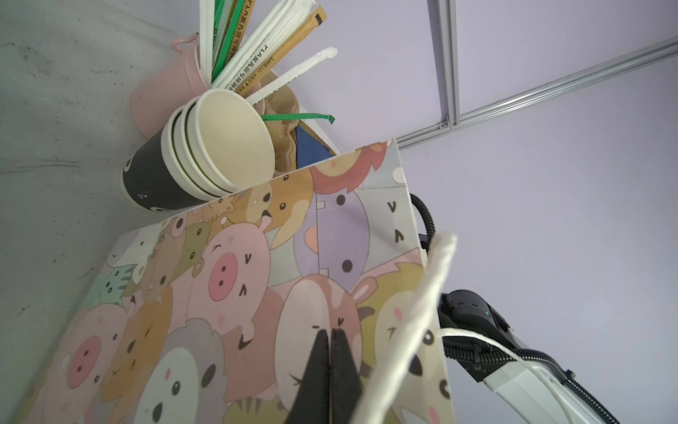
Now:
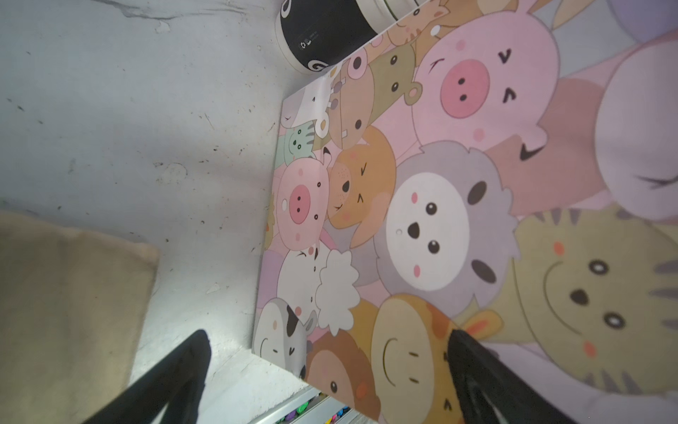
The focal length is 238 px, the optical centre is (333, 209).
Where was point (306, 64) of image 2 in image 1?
[148, 208]
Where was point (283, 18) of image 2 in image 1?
[124, 171]
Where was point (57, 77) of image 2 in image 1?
out of view
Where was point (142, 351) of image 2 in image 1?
out of view
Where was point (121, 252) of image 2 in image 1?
out of view
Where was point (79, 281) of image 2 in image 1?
out of view
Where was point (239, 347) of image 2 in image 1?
out of view
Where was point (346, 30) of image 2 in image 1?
[173, 195]
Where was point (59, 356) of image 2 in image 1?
out of view
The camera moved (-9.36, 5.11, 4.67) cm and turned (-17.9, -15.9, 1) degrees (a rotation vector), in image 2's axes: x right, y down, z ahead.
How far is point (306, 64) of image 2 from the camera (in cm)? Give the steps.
Same point in image 1: (148, 208)
Lens distortion: small, but non-square pixels can throw off triangulation
Depth ≈ 23.4 cm
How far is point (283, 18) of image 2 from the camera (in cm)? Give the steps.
Same point in image 1: (124, 171)
Lens distortion: small, but non-square pixels can throw off triangulation
Depth ≈ 21.7 cm
